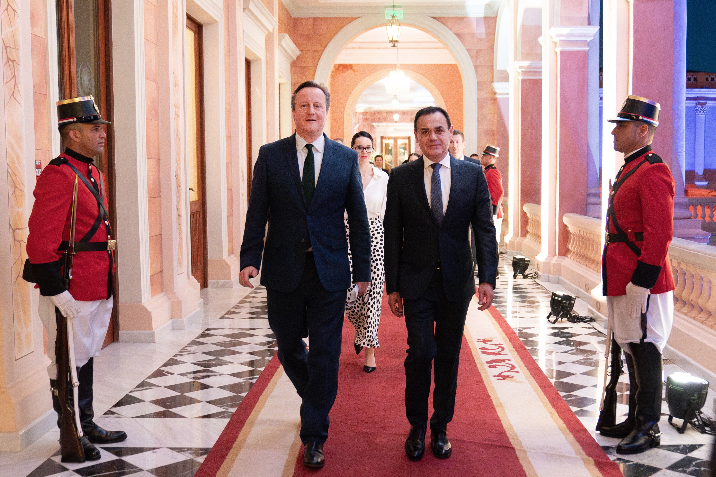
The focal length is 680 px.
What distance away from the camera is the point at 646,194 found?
3371 millimetres

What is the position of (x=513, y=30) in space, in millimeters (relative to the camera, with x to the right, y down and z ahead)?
(2883, -3855, 12516)

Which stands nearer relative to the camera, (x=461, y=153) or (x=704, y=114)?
(x=461, y=153)

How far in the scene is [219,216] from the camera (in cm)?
930

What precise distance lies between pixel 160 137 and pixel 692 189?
17401mm

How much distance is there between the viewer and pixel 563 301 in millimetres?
6840

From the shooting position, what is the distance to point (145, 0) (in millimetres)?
6129

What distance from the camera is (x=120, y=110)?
591 cm

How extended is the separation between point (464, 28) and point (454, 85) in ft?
21.1

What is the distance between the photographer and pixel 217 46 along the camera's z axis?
351 inches

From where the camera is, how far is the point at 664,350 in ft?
18.0

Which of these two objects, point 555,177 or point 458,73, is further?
point 458,73

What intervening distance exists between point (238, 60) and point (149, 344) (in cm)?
501

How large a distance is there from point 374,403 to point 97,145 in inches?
89.2

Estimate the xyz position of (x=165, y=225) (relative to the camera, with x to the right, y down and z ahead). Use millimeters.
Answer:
(-1874, -126, 6578)

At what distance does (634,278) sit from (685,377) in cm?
95

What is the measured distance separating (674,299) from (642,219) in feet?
8.71

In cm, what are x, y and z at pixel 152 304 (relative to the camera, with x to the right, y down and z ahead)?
(-187, 60, 615)

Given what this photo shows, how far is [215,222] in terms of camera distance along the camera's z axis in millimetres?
9297

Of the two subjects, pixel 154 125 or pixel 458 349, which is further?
pixel 154 125

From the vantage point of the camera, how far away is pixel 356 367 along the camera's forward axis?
17.2 ft

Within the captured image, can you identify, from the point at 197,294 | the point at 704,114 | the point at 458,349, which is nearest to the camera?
the point at 458,349

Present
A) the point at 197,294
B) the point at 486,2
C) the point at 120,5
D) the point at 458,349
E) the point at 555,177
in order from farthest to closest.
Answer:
1. the point at 486,2
2. the point at 555,177
3. the point at 197,294
4. the point at 120,5
5. the point at 458,349
